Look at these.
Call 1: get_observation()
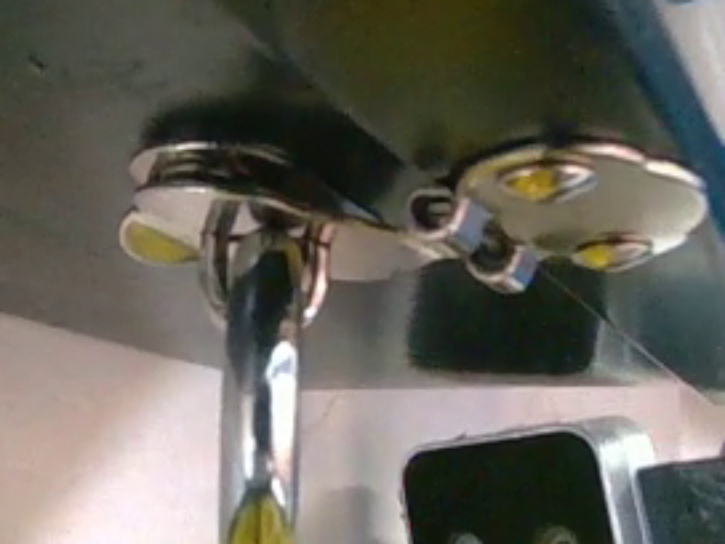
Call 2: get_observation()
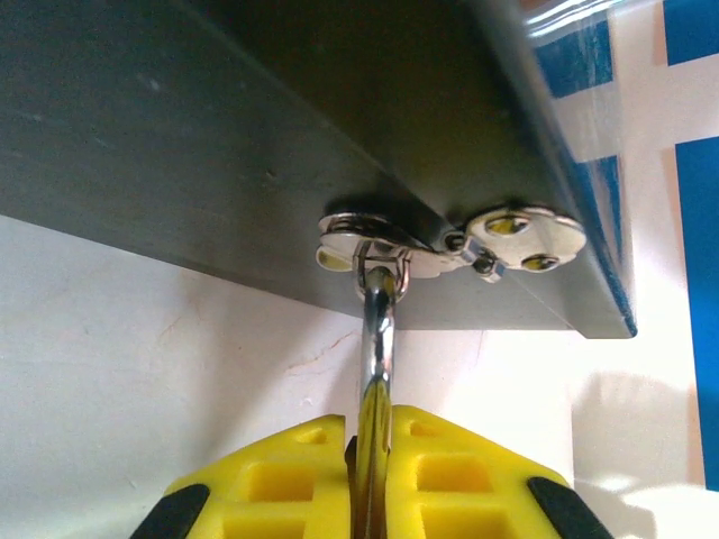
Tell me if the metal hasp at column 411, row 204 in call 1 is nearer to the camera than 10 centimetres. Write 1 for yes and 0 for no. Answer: 1
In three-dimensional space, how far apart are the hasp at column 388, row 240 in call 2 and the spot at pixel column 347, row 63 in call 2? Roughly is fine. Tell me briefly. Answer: 3 centimetres or so.
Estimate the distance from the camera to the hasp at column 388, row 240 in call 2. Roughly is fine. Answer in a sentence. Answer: The hasp at column 388, row 240 in call 2 sits about 7 centimetres away.
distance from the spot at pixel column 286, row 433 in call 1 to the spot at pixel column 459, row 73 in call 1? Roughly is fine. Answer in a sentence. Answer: I'd say 3 centimetres.
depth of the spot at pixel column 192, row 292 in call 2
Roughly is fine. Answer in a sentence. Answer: Its depth is about 10 centimetres.
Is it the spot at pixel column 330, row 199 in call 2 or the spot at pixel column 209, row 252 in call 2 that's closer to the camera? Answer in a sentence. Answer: The nearer one is the spot at pixel column 330, row 199 in call 2.
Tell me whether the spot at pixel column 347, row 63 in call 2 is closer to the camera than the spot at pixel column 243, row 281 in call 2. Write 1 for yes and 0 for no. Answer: 1
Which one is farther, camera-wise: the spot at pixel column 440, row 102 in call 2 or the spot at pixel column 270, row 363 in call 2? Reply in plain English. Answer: The spot at pixel column 270, row 363 in call 2, by depth.
